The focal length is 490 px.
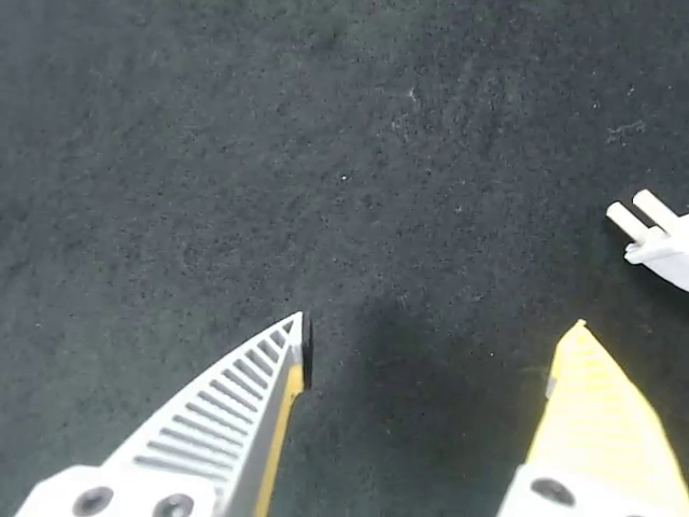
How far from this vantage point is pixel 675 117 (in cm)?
16.8

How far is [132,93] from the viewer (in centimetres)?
17.2

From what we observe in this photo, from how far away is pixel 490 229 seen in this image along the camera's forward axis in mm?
164

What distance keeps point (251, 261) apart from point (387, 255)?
0.149 ft

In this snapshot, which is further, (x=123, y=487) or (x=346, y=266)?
(x=346, y=266)

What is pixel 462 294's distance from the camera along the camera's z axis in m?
0.161

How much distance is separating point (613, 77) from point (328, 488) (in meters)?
0.167

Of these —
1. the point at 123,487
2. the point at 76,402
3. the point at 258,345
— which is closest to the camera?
the point at 123,487

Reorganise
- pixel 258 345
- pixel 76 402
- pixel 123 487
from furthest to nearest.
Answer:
pixel 76 402 → pixel 258 345 → pixel 123 487

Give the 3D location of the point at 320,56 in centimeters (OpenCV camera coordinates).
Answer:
(-0.4, -6.9, 17.3)

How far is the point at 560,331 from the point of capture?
15.9 centimetres

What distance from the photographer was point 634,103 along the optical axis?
0.169m

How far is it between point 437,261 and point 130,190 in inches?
4.20

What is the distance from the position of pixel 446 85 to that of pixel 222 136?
80 mm

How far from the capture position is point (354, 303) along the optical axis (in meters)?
0.161

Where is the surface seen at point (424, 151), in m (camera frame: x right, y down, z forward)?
(0.031, -0.034, 0.168)

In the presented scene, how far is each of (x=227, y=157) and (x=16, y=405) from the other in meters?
0.106

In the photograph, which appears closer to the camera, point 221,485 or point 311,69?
point 221,485

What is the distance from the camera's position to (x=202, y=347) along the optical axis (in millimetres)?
160

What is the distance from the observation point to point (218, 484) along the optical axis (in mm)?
78

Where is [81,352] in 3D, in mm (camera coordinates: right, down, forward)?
(-82, 33, 161)

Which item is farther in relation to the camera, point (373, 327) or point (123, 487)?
point (373, 327)

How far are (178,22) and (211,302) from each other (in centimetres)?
10.1
